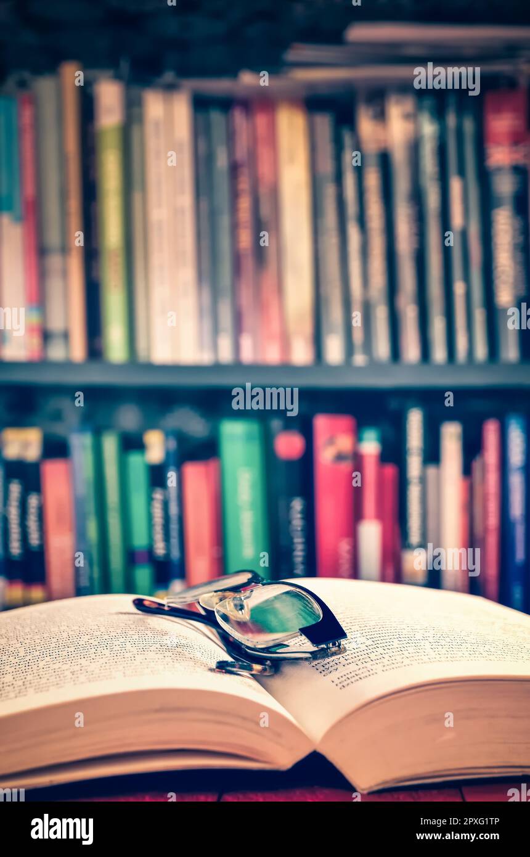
Operator: which one is more distant the eyeglasses or the green book spine at (112, 219)
Robot: green book spine
Operator: I need the width of the white book spine at (158, 230). Give it in mm. Digits only.
Robot: 17
Operator: Guess how far the orange book spine at (74, 209) is from the lens. Give it in mm. Digits only.
Robot: 647
Operator: Let me check the distance from the green book spine at (112, 219) to the orange book spine at (74, 209). Give it in mm. Digits only.
Robot: 31
